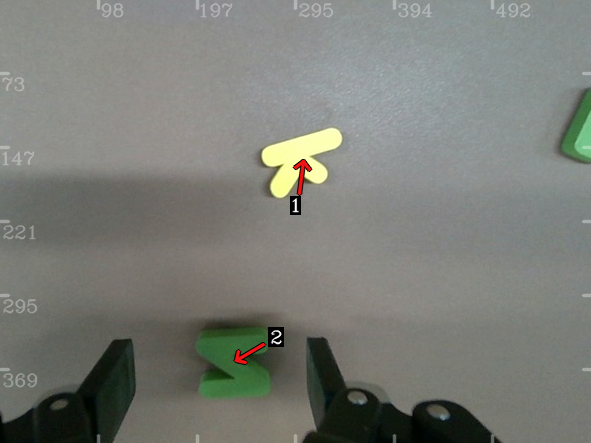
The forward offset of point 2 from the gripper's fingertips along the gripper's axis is 0.7 inches.
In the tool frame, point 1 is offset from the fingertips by 1.3 inches to the right, 3.0 inches up and 0.7 inches forward.
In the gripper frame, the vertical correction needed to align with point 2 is 0.4 inches down.
